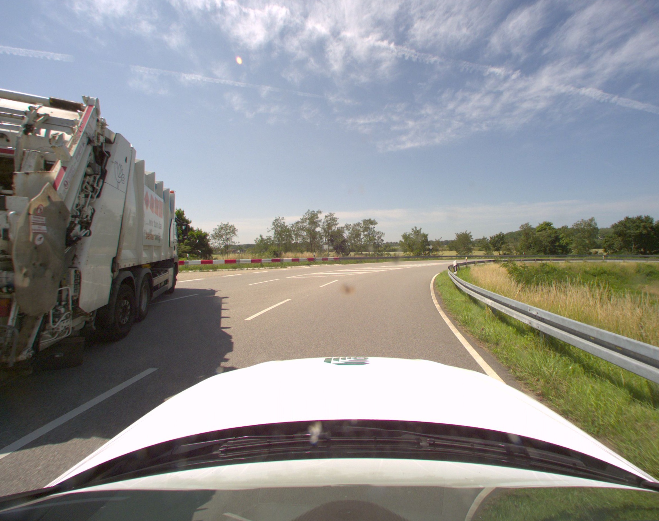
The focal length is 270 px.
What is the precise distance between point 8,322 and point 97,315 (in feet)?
4.79

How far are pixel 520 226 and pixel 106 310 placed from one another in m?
76.0

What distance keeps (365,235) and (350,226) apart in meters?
3.82

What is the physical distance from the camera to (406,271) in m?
23.4

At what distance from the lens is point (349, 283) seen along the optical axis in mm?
14283

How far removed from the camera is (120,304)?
4850 millimetres

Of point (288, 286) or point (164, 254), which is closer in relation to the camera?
point (164, 254)

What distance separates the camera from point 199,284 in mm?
12739

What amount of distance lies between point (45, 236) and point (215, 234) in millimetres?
35485

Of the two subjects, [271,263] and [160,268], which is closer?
[160,268]

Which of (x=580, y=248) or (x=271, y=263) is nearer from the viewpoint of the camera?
(x=271, y=263)

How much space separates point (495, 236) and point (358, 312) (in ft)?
209

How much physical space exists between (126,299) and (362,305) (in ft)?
18.4

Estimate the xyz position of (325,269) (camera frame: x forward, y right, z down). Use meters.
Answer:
(23.71, -0.32, 0.75)

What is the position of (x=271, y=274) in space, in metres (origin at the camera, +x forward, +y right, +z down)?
(18.05, -3.78, 0.92)

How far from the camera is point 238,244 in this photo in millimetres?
38163

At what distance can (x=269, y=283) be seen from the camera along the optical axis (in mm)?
13447

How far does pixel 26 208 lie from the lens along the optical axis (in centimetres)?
358

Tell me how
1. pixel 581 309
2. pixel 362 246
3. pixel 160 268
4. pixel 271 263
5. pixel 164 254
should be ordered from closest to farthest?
pixel 581 309 → pixel 164 254 → pixel 160 268 → pixel 271 263 → pixel 362 246

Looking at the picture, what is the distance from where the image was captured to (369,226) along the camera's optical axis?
46206 millimetres

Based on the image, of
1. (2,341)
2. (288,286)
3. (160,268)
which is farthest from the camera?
(288,286)

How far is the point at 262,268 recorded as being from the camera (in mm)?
24317

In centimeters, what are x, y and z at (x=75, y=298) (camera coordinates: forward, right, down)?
(323, -285, 42)
